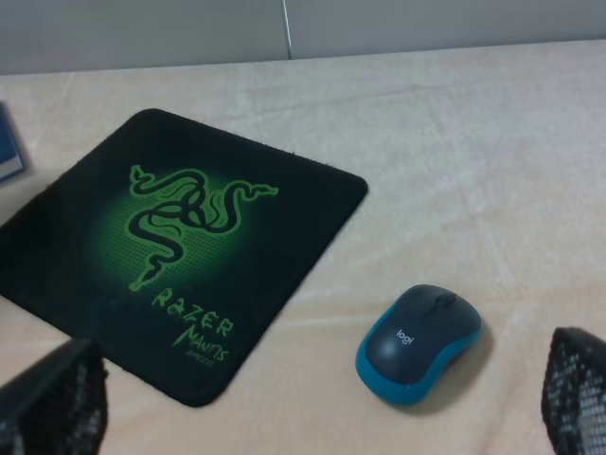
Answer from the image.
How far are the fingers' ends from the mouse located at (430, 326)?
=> About 0.269 m.
